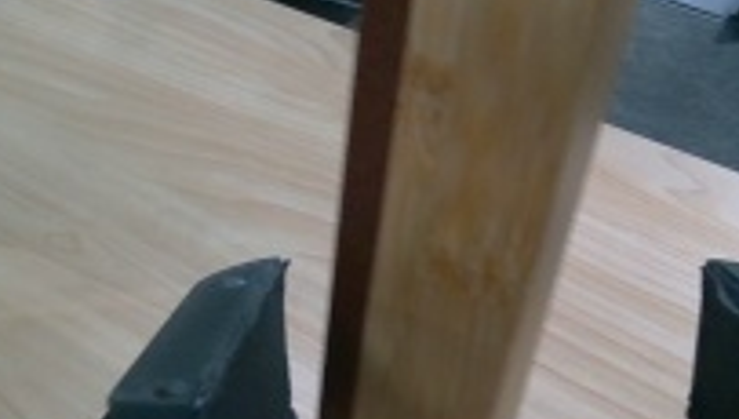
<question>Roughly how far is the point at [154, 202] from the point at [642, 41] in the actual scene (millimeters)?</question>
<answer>1325 mm</answer>
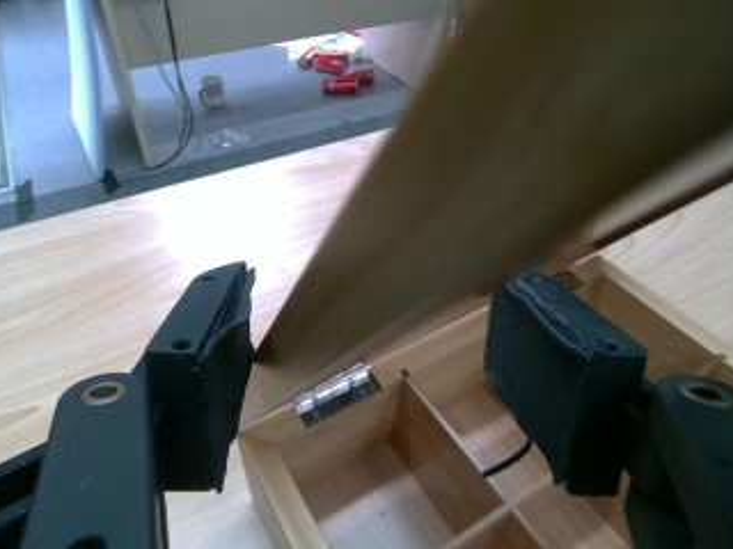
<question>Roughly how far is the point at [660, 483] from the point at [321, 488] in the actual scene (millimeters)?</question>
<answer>216 mm</answer>
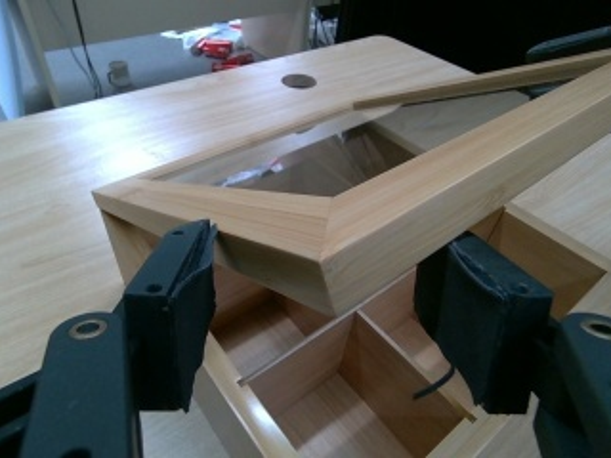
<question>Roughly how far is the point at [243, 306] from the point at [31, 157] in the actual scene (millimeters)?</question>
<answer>299 mm</answer>
